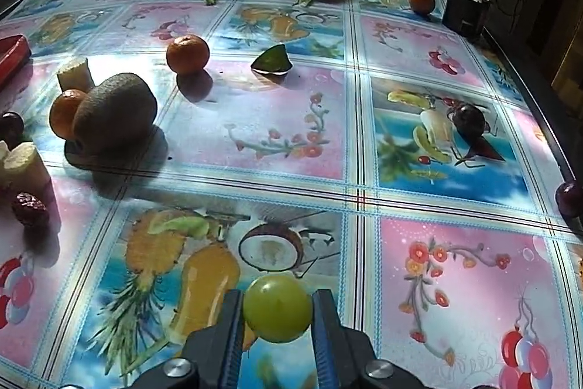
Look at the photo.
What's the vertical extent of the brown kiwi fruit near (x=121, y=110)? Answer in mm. 41
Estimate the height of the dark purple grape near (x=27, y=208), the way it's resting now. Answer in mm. 18
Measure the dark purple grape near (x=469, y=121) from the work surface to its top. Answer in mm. 21
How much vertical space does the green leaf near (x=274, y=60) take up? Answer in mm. 18
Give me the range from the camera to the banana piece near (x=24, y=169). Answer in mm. 182
